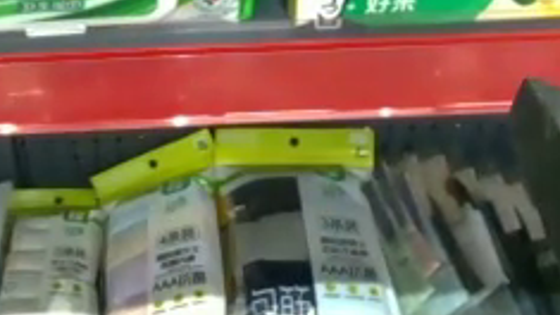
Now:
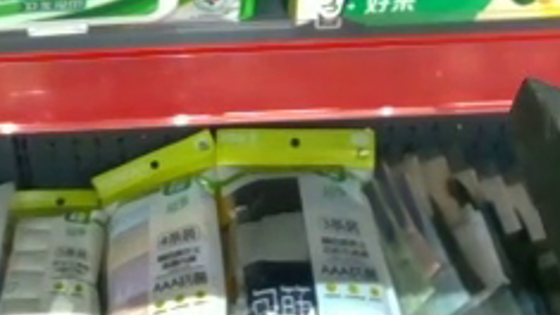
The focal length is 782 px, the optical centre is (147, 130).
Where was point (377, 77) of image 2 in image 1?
[377, 77]
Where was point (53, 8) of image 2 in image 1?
[51, 8]
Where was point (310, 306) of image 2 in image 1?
[310, 306]
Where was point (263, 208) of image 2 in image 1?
[261, 208]
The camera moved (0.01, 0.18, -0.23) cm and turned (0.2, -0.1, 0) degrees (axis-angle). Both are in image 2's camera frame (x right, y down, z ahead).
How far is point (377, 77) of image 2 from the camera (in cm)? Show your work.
Same point in image 1: (377, 77)
Lens distortion: small
With the camera's turn undone = (377, 77) rotated by (-0.2, 0.1, 0) degrees = (378, 80)
Disparity in y = 80 - 77 = 3 px, too small to triangulate
Estimated depth ≈ 40.8 cm
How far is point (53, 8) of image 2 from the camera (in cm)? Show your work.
Same point in image 1: (51, 8)
Lens distortion: small
With the camera's turn undone = (51, 8) rotated by (-0.2, 0.1, 0) degrees = (52, 11)
Disparity in y = 11 - 8 = 3 px, too small to triangulate
Estimated depth ≈ 36.5 cm
